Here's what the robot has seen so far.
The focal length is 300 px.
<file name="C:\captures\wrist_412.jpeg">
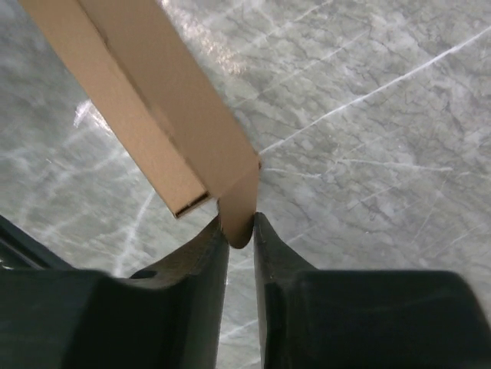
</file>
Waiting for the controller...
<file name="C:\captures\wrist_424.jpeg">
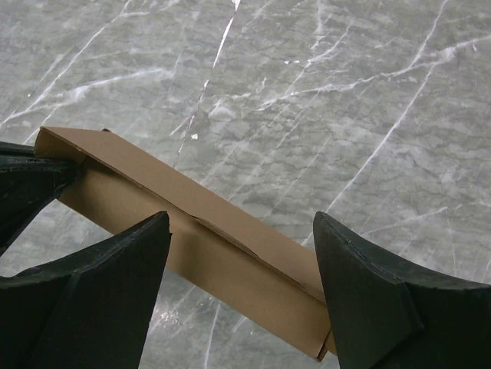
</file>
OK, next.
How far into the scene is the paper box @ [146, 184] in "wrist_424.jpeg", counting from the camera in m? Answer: Somewhere near 0.160 meters.
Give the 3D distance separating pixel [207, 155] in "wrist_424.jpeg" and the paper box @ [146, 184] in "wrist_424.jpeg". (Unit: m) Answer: The distance is about 0.125 meters.
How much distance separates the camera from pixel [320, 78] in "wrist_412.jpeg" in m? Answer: Somewhere near 0.230 meters.
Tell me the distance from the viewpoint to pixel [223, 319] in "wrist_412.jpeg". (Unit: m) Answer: About 0.264 meters.
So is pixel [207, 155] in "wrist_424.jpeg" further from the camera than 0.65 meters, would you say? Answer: nope
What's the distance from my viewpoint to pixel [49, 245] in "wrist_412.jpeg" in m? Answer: Around 0.255 meters.
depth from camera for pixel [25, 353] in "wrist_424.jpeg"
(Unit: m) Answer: I'd estimate 0.060 meters.
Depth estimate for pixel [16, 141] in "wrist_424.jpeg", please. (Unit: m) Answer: Its depth is about 0.276 meters.
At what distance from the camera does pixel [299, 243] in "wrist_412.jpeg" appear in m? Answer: That's 0.252 meters.
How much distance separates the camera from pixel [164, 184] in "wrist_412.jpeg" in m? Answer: Depth: 0.145 meters.
